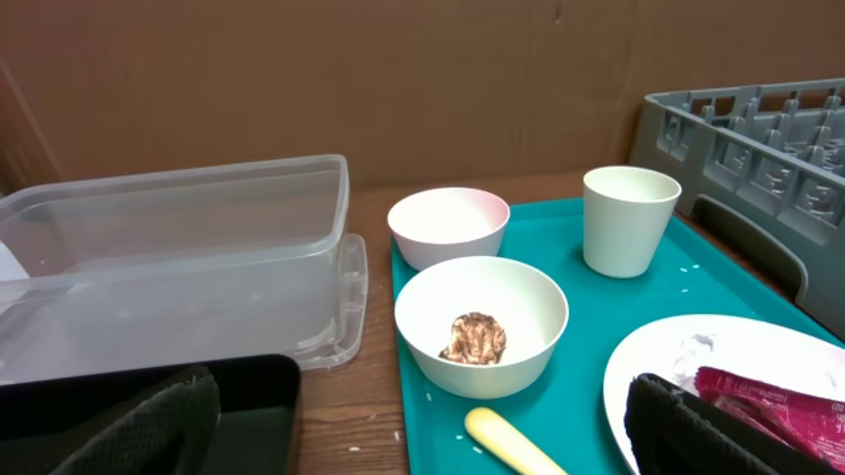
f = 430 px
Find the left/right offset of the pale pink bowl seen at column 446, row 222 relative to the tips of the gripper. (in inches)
Best guess: 1.0 in to the right.
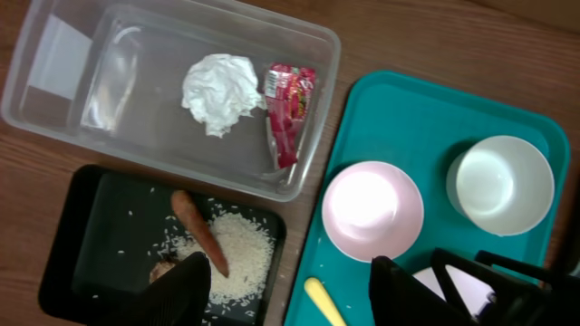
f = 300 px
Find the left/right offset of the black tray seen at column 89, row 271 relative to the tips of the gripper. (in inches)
Best guess: 10.6 in to the left.
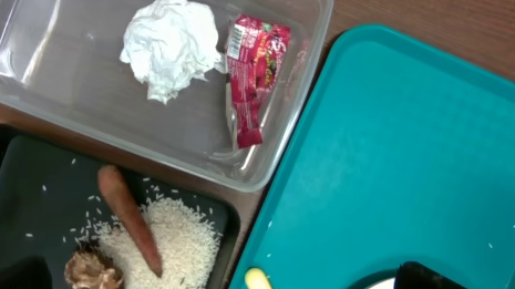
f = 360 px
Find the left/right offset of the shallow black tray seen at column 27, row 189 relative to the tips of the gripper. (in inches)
Best guess: 8.3 in to the left.
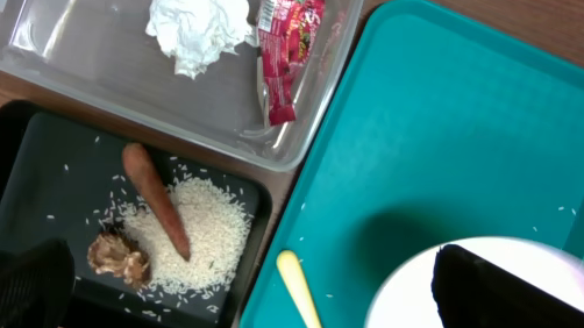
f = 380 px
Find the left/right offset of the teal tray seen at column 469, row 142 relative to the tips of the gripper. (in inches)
Best guess: 8.9 in to the right.
